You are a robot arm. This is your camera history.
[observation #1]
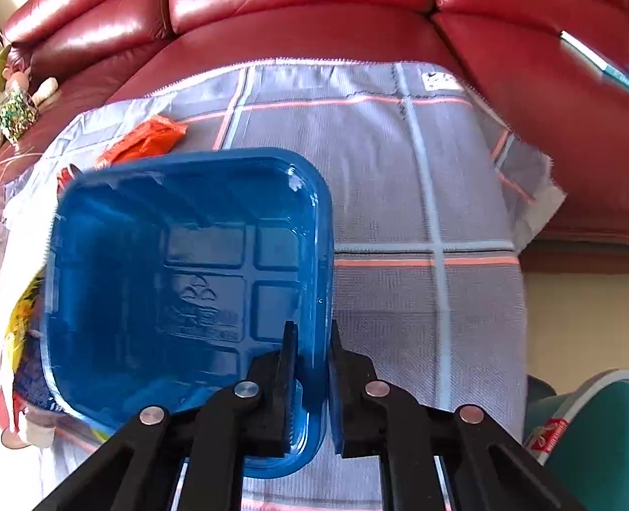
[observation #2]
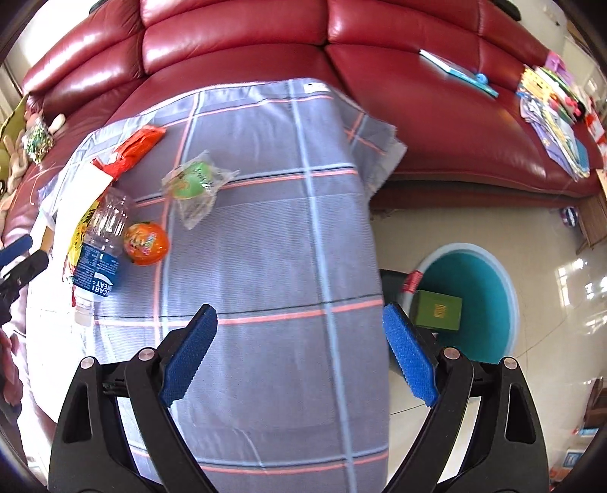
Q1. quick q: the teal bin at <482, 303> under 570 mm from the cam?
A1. yes

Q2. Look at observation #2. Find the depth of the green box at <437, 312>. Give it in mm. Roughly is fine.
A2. 337 mm

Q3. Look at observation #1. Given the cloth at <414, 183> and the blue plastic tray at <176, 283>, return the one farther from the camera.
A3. the cloth

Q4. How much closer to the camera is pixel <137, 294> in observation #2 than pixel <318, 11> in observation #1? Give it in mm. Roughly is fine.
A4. 320 mm

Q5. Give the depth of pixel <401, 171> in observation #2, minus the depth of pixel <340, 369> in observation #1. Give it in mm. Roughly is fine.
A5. 350 mm

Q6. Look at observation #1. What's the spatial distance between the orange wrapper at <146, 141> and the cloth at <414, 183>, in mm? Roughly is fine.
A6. 241 mm

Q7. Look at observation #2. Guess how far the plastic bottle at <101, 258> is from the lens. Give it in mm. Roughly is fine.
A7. 178 mm

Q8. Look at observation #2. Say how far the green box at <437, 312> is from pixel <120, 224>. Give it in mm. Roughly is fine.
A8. 478 mm

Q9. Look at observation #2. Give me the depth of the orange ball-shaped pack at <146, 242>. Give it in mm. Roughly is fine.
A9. 213 mm

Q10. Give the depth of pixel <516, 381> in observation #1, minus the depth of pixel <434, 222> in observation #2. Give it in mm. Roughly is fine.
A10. -629 mm

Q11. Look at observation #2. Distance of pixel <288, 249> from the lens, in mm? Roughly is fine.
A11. 227 mm

